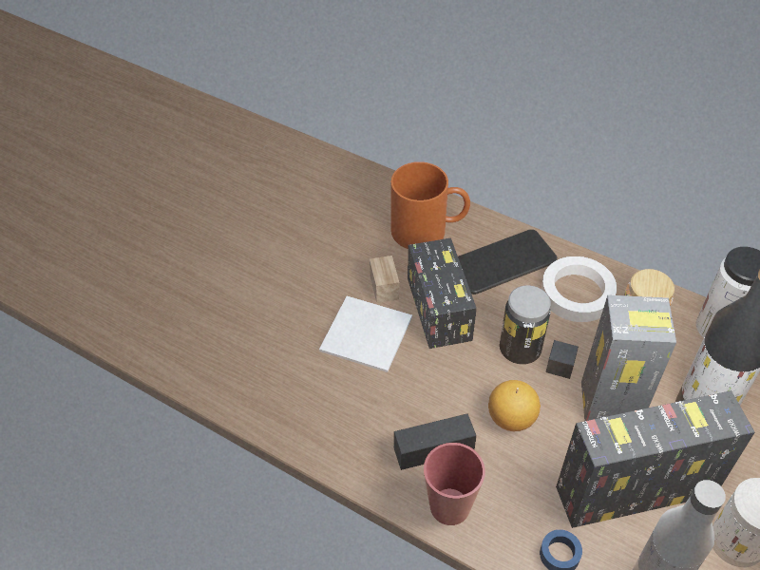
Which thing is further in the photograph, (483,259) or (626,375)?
(483,259)

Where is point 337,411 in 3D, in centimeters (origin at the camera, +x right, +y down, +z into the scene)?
(-5.8, 17.5, 121.8)

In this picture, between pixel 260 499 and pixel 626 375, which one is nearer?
pixel 626 375

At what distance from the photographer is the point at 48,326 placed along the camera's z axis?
4.320ft

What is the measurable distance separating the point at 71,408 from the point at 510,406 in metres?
1.243

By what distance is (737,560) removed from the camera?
1063 millimetres

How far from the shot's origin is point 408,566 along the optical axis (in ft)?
5.841

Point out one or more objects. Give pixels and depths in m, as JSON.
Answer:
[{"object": "phone", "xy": [505, 260], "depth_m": 1.380}, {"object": "jar", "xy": [524, 324], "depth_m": 1.191}]

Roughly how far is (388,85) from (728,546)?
1.990 metres

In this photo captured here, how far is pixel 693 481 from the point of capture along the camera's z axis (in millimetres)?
1079

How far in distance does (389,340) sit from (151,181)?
1.736 ft

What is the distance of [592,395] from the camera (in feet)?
3.803

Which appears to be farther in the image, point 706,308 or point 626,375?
point 706,308

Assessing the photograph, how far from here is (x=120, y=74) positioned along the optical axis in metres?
1.703

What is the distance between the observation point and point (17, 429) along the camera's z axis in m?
1.990

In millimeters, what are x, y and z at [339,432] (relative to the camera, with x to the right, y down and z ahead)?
(-55, 200, 1197)

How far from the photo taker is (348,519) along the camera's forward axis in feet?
6.058

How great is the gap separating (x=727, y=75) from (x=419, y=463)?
2.124 meters
